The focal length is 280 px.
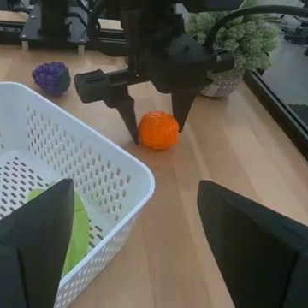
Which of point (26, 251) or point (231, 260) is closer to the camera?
point (26, 251)

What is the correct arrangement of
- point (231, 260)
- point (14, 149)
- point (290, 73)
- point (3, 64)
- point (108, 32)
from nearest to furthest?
point (231, 260) → point (14, 149) → point (3, 64) → point (108, 32) → point (290, 73)

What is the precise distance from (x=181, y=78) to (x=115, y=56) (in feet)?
1.04

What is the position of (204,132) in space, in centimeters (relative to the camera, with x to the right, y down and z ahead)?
(7.1, -3.2, 41.7)

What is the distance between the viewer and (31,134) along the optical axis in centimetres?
28.7

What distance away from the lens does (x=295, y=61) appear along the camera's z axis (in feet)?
10.65

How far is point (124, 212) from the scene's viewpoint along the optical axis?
0.25 metres

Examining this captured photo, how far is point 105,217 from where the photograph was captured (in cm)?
26.7

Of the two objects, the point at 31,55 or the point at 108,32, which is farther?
the point at 108,32

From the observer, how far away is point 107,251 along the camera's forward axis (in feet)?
0.64

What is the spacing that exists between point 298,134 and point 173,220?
0.25 m

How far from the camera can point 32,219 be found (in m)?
0.07

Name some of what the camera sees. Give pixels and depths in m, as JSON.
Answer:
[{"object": "pumpkin", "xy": [159, 131], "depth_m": 0.347}]

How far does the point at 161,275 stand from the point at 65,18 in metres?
0.48

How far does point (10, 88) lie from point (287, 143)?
38.1 centimetres

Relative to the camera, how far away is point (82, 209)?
23.3 centimetres

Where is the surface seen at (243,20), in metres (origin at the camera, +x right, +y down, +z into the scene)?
(0.126, -0.192, 0.421)

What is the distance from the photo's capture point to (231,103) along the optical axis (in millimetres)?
492
